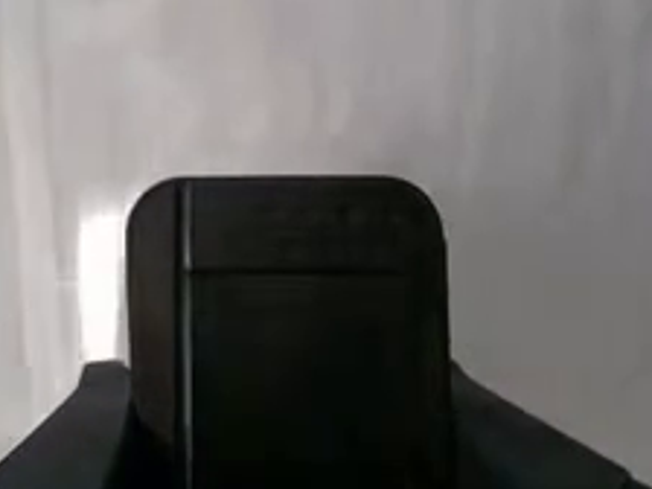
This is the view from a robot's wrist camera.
Depth estimate for the point at (85,225), please. Measure in mm. Number only. -> 203
which of the black box at (286,400) and the point at (39,68) does the camera see from farther away -> point at (39,68)
How far apart, point to point, are the point at (219,446) and the black box at (286,400) (mm)? Number only. -> 7
Need depth of the point at (263,263) from the camera. Measure in mm. Number only. -> 84
